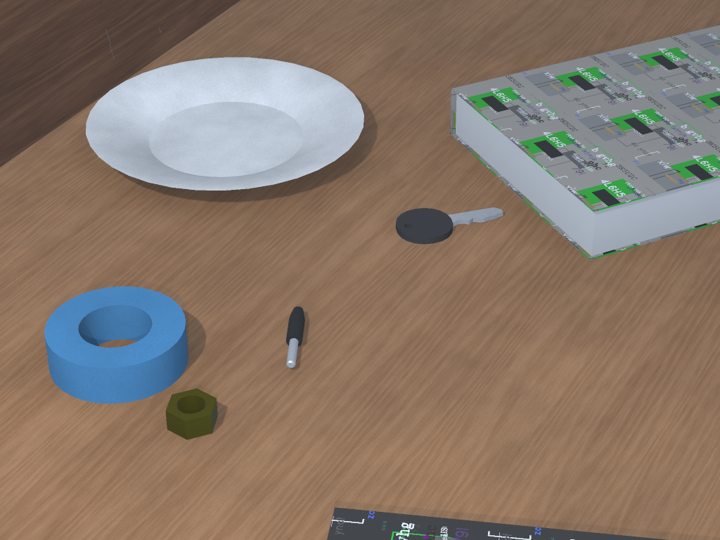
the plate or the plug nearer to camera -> The plug.
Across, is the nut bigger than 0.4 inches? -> Yep.
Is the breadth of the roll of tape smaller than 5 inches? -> Yep.
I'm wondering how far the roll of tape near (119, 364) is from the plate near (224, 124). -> 9.5 inches.
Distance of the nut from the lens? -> 27.0 inches.
